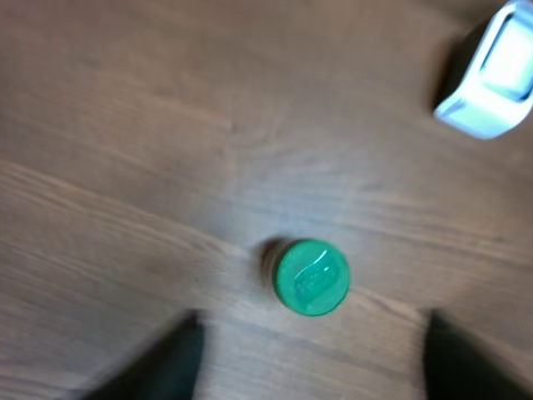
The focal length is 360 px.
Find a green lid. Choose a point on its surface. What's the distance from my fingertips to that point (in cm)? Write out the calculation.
Where the fingertips would meet: at (293, 328), depth ≈ 9.5 cm
Green lid: at (312, 276), depth ≈ 30.5 cm
Forward = object depth - fingertip depth = 30.5 - 9.5 = 21.0 cm
Right of the fingertips ≈ 1.4 cm
Down from the fingertips ≈ 3.0 cm
Total distance = sqrt(forward^2 + right^2 + down^2) = sqrt(21.0^2 + 1.4^2 + 3.0^2) = 21.3 cm
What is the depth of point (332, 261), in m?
0.311
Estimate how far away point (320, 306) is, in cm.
30.5
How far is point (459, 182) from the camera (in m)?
0.451
